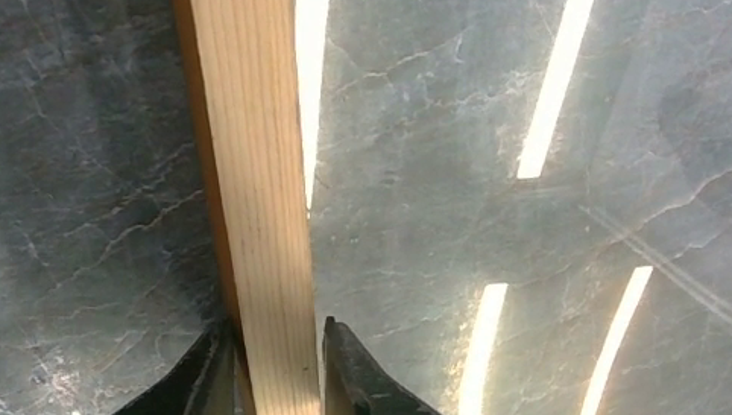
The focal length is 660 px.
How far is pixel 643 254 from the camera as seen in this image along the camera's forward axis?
0.656 feet

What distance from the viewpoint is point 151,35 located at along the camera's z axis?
4.38 inches

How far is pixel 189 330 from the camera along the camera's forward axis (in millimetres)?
146

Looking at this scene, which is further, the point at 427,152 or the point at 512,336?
the point at 512,336

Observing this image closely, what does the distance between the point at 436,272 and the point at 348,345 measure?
0.05 meters

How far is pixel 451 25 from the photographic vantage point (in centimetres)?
13.5

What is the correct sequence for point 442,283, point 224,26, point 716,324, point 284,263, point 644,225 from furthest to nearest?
point 716,324, point 644,225, point 442,283, point 284,263, point 224,26

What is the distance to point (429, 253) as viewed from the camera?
164 mm

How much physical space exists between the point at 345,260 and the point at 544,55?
0.204 feet

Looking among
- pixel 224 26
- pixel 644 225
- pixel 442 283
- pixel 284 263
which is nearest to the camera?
pixel 224 26

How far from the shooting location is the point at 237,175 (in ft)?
0.39

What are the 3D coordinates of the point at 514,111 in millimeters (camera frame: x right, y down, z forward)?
(32, -21, 153)

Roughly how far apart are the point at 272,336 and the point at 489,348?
0.261ft

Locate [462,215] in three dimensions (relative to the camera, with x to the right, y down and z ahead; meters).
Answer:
(0.023, 0.002, 0.162)

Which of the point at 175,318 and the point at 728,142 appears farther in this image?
the point at 728,142

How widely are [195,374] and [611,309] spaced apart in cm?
14.5

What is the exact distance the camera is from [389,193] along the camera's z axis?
0.15m

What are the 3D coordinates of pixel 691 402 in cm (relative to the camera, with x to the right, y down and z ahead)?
(12.3, 7.5, 26.1)

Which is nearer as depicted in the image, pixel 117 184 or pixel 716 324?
pixel 117 184

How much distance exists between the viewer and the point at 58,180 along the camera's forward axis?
11.6 cm

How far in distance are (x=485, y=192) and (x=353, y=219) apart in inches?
1.34

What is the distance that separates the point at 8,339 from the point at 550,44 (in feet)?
0.43

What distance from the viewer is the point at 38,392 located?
0.449 ft
